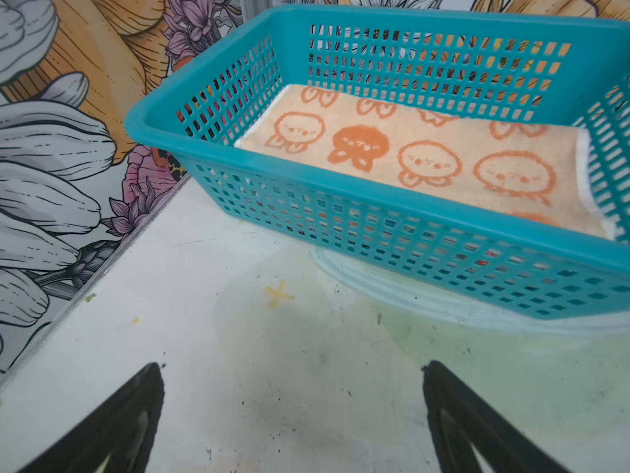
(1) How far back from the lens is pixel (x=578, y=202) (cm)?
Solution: Around 18.6 cm
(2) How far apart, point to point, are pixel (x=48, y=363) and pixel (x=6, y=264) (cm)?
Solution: Around 9.0 cm
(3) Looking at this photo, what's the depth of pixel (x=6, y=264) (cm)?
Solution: Around 19.7 cm
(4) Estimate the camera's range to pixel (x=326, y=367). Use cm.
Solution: Around 18.2 cm
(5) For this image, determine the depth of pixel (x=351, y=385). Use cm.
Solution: Around 17.6 cm
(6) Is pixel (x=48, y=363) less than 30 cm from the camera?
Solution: Yes
